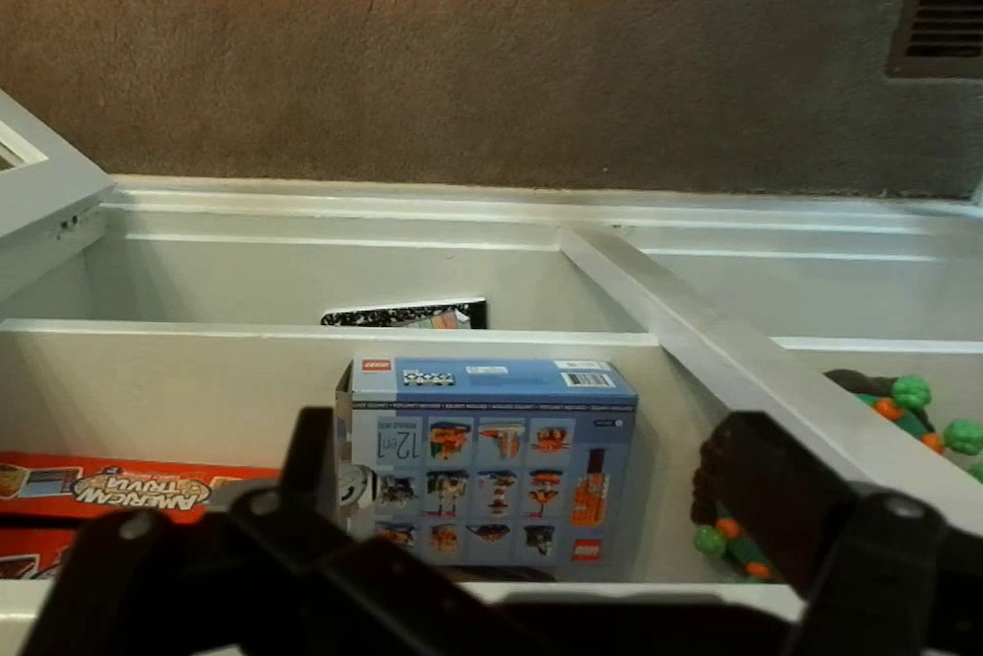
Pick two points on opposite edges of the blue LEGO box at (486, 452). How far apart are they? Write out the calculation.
Real size ≈ 14.9 cm
Edge pixels: (484, 567), (488, 358)
Size in pixels = √((488 − 484)² + (567 − 358)²) = 209 px
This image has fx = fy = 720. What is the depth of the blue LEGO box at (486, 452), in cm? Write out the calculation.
Depth = focal length × real size / size in pixels = 720 × 14.9 / 209 = 51.3 cm
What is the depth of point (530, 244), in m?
0.784
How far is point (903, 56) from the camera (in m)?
0.806
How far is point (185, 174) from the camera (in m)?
0.870
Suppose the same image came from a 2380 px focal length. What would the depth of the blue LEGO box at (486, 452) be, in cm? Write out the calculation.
Depth = focal length × real size / size in pixels = 2380 × 14.9 / 209 = 169.7 cm
